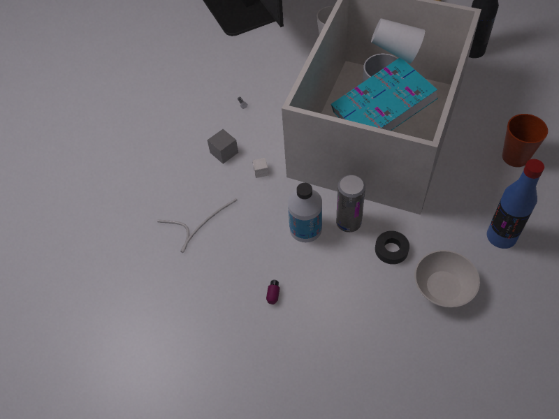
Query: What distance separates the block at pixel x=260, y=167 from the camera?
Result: ~133 cm.
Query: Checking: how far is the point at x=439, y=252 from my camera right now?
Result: ~119 cm.
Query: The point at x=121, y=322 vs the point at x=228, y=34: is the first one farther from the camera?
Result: No.
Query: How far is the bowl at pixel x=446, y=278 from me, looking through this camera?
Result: ~119 cm.
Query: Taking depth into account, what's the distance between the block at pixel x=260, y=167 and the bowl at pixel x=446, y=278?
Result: ~45 cm.
